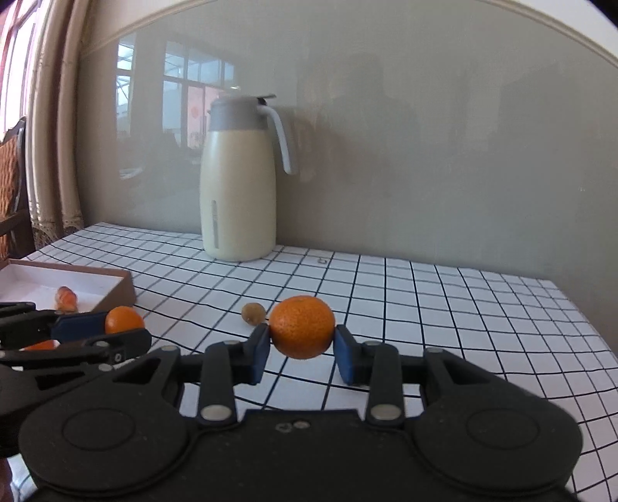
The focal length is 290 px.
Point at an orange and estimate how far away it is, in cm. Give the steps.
Location: (301, 323)
Edge pixels: (298, 295), (307, 359)
Apparent span = sqrt((307 - 298)^2 + (359 - 295)^2) = 65 px
Physical span: about 3.3 cm
Depth = focal length * physical span / apparent span = 290 * 3.3 / 65 = 14.7 cm
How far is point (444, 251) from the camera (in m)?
0.499
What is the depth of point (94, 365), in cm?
10.2
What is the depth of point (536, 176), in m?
0.393
